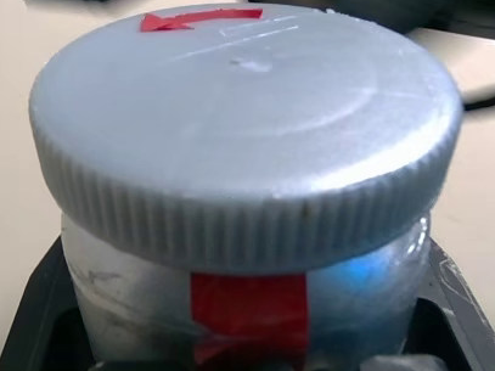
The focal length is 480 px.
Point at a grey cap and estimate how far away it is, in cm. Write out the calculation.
Position in the image: (276, 144)
Edge pixels: (35, 139), (455, 139)
Apparent size = 455 − 35 = 420 px
Physical size ≈ 5.5 cm
Depth = focal length × physical size / apparent size = 480 × 5.5 / 420 = 6.3 cm
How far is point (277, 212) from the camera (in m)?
0.054
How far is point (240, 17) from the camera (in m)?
0.088
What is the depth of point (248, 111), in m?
0.064
